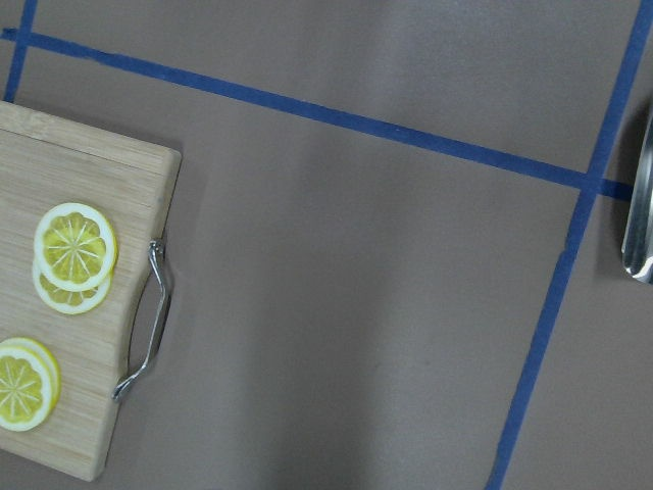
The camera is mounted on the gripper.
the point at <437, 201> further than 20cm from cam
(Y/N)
Y
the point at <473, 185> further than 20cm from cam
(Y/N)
Y
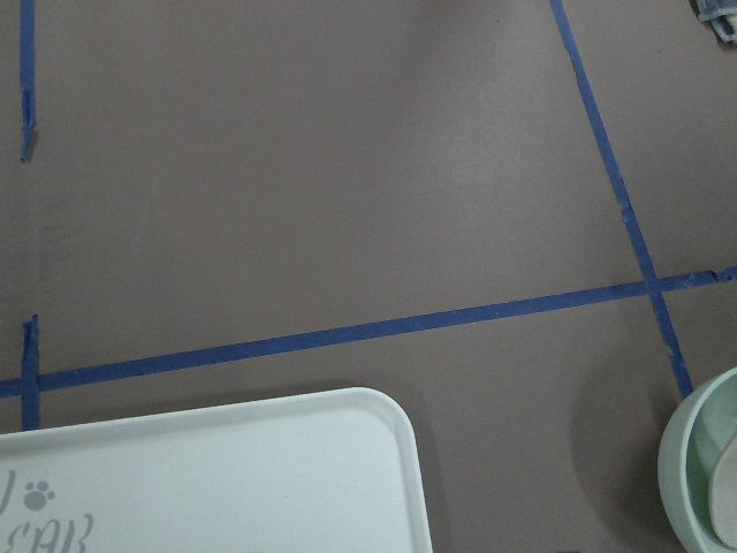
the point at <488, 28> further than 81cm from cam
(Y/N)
N
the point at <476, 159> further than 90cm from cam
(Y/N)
N
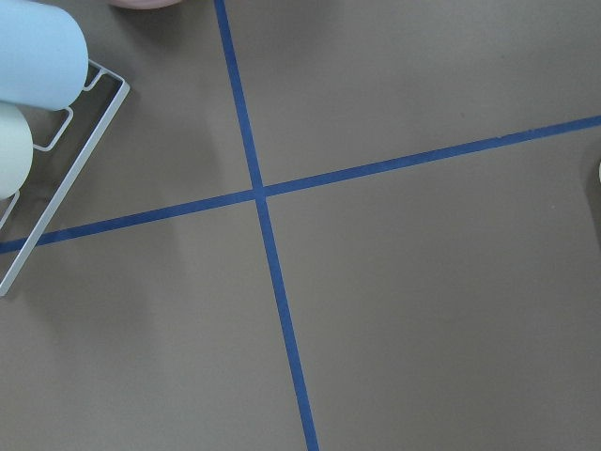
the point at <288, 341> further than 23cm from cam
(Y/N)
Y
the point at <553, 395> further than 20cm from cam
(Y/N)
Y
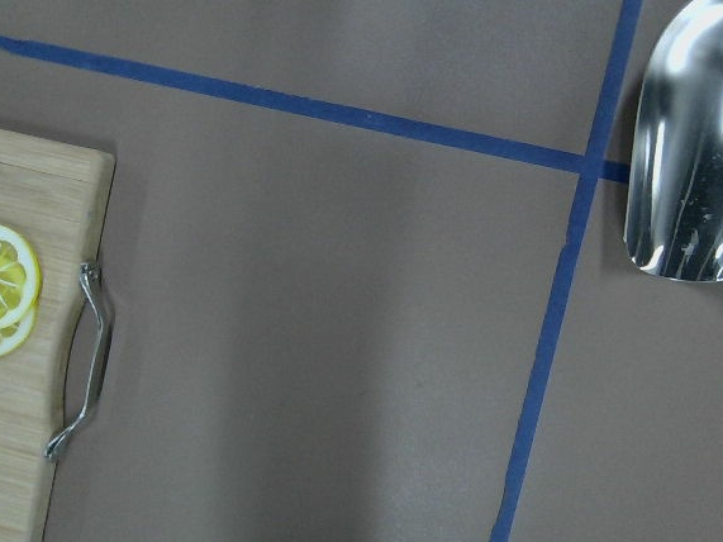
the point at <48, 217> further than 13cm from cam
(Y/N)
Y
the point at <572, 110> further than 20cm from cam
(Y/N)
Y
